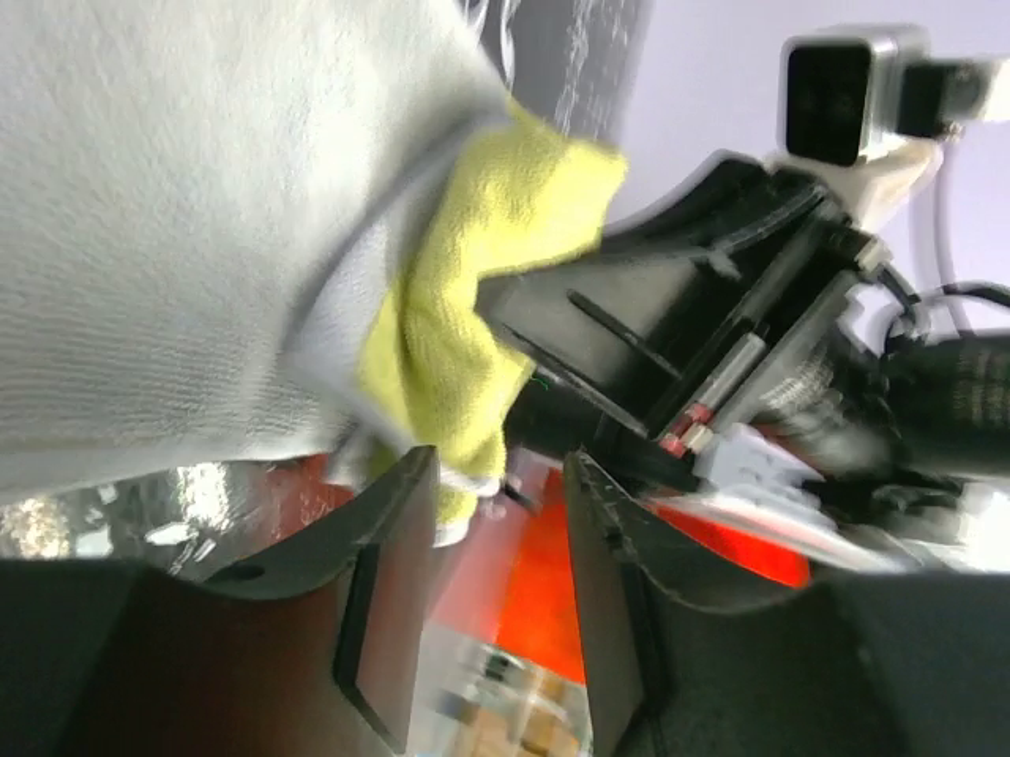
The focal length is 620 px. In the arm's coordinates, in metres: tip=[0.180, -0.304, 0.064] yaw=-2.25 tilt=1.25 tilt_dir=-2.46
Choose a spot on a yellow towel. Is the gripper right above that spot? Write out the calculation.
Yellow towel: pixel (531, 190)
Going straight down, the gripper lands at: (290, 394)
Gap right in the picture ≈ 0.066 m
Gap up in the picture ≈ 0.024 m
Picture right, in the arm's axes = (cos(yaw), sin(yaw)) = (cos(-2.25), sin(-2.25)) = (-0.628, -0.778)
Picture up, in the arm's axes = (-sin(yaw), cos(yaw)) = (0.778, -0.628)
Move = gap right × picture right + gap up × picture up = 0.066 × (-0.628, -0.778) + 0.024 × (0.778, -0.628) = (-0.023, -0.066) m
New position = tip + move = (0.180, -0.304) + (-0.023, -0.066) = (0.157, -0.370) m
Length of the move = √((-0.023)² + (-0.066)²) = 0.070 m
Lined up (within 0.02 m)? 0.070 ≥ 0.02, so no
